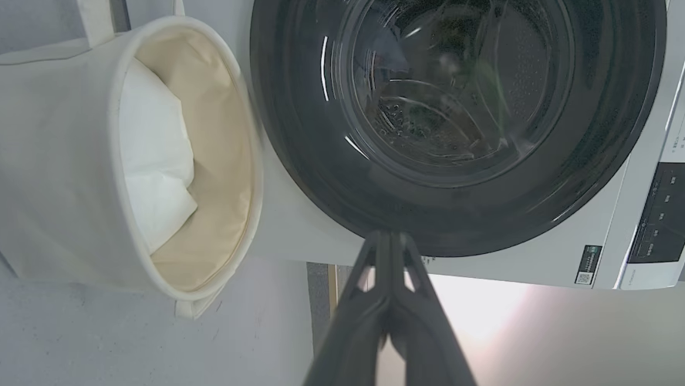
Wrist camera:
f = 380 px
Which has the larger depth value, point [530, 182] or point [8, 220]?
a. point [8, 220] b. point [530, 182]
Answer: b
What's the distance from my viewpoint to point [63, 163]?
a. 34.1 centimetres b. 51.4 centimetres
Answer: a
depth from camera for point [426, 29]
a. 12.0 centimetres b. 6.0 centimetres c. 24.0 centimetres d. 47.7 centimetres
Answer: d
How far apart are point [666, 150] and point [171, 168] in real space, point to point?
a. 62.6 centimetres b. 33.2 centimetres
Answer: a
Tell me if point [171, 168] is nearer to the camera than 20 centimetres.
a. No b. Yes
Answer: a
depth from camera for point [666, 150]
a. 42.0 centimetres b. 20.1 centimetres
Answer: a
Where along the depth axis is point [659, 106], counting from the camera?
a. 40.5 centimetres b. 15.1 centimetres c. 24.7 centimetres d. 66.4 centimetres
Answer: a
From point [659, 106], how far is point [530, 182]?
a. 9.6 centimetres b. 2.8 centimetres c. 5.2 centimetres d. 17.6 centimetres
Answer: d
